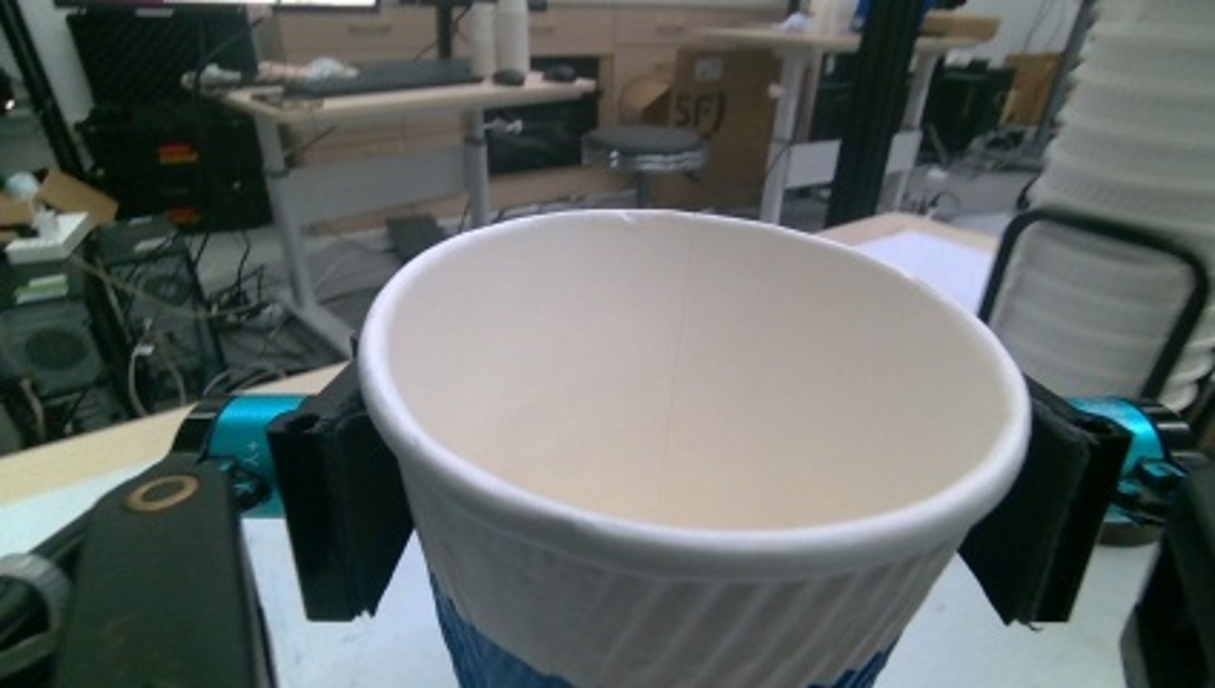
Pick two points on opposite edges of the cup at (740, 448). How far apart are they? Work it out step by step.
True span ~ 6.2 cm
Endpoints: (391, 448), (1024, 448)
Span in pixels = 1024 - 391 = 633 px
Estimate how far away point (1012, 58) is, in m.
3.54
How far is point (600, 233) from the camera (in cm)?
9.8
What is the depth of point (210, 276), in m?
2.07
